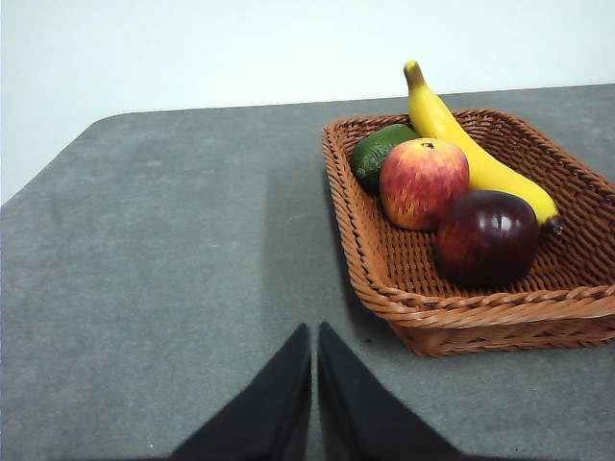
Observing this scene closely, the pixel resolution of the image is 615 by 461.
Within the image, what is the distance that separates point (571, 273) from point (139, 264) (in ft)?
1.057

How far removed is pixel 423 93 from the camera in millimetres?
406

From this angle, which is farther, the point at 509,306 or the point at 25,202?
the point at 25,202

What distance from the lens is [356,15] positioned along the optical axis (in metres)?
0.645

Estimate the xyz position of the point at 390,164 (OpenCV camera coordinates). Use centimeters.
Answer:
(6.0, -5.2, 34.3)

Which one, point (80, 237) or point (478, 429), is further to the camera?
point (80, 237)

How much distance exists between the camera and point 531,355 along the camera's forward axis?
260mm

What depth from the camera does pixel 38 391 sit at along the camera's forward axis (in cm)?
25.0

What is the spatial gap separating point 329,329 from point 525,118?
599mm

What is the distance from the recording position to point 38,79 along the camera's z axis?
25.73 inches

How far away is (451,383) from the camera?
0.805ft

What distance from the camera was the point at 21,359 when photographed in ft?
0.889

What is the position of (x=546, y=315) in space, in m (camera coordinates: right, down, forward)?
(0.109, 0.040, 0.207)

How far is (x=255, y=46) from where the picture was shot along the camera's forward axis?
2.152 feet

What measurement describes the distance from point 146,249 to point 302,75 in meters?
0.428

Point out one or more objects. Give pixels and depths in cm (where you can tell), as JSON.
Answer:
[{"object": "wicker basket", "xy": [461, 318], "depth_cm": 20.7}, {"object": "banana", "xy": [471, 155]}, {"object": "red-orange fruit", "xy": [423, 183], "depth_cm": 32.3}, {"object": "plum", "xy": [487, 235], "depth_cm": 26.6}]

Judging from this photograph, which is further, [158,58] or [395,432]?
[158,58]

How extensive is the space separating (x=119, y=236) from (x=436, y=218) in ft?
0.889
